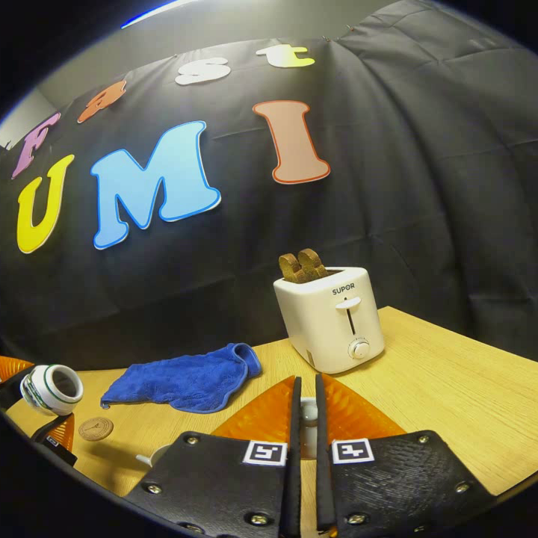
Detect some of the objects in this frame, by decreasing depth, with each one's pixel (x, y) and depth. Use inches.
1. colorful letter cutout: [298, 161], 22.2 in
2. colorful letter cutout: [175, 162], 18.2 in
3. brown toast slice: [308, 260], 16.1 in
4. brown toast slice: [292, 271], 15.8 in
5. blue cloth: [204, 383], 13.3 in
6. white toaster: [332, 320], 12.2 in

